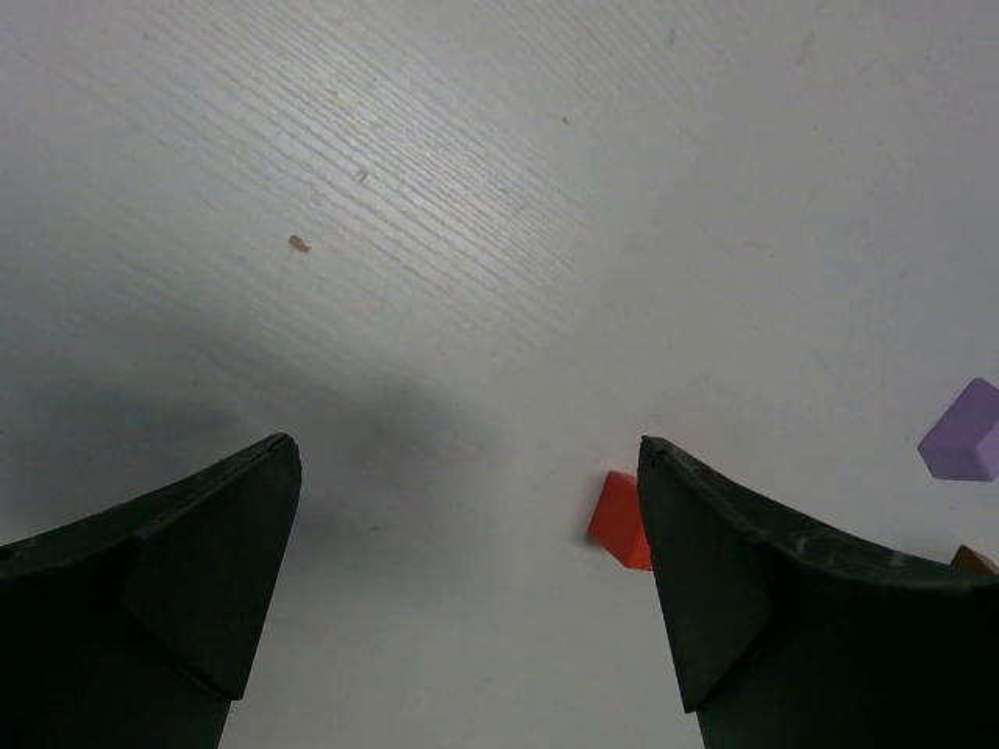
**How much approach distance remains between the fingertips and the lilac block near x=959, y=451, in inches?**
3.5 inches

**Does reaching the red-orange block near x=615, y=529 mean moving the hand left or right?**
right

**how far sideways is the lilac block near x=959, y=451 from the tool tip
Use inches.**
right by 9.7 inches

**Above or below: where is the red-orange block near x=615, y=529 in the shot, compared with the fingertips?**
below

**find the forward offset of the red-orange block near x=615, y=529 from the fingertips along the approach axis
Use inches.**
1.0 inches

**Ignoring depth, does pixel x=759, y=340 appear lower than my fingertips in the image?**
no

